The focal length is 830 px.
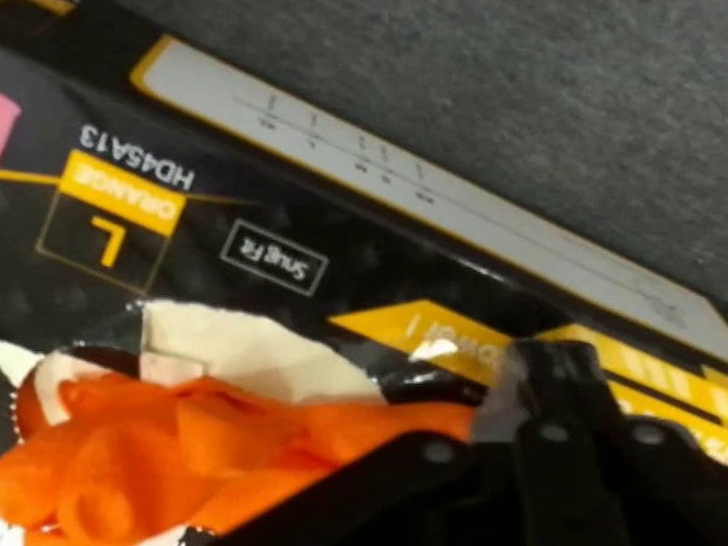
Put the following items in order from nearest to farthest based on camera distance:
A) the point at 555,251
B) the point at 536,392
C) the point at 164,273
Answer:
the point at 536,392 → the point at 164,273 → the point at 555,251

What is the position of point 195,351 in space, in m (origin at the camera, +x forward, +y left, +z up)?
(0.176, 0.035, -0.017)

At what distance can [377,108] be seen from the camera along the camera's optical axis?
0.694 feet

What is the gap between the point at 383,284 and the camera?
0.568 ft

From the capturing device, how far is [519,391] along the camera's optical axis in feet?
0.487

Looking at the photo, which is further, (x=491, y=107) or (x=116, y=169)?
(x=491, y=107)

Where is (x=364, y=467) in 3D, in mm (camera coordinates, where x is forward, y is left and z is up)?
(114, 0, -27)

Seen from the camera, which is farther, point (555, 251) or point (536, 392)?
point (555, 251)

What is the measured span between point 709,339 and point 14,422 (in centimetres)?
16.4

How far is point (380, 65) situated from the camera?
0.677 feet

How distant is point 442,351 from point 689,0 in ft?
0.346

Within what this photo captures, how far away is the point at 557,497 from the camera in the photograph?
0.101 m

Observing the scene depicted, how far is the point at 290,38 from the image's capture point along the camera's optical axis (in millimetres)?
204

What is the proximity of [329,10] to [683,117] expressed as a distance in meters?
0.094

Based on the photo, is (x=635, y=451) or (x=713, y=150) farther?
(x=713, y=150)

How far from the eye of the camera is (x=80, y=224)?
0.539ft

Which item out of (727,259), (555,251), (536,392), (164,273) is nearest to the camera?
(536,392)

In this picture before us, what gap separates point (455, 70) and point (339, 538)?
139 millimetres

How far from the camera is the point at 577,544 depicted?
0.300ft

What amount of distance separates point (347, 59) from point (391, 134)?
0.072 feet

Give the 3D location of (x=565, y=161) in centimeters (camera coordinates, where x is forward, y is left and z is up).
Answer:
(21.8, -5.3, 2.9)

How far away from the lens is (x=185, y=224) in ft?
0.545

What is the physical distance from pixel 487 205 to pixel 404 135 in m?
0.029
